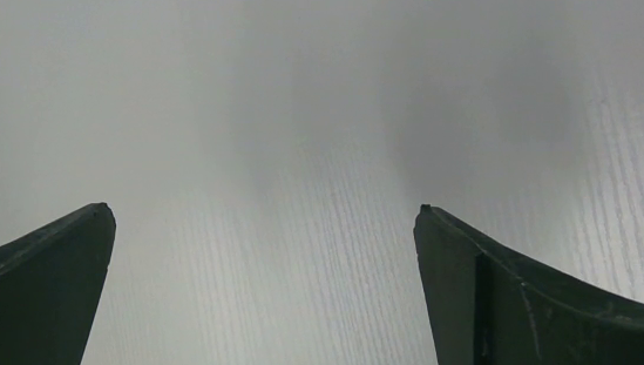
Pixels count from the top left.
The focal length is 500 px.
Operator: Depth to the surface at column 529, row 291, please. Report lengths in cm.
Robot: approximately 8.7 cm
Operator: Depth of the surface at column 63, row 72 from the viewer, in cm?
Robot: approximately 32.7 cm
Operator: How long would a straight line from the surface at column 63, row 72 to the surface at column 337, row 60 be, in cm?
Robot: approximately 19.9 cm
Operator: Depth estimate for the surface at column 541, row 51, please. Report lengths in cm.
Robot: approximately 21.9 cm
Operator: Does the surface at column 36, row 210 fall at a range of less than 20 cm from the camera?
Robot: no
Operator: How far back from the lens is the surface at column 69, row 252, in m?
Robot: approximately 0.116 m
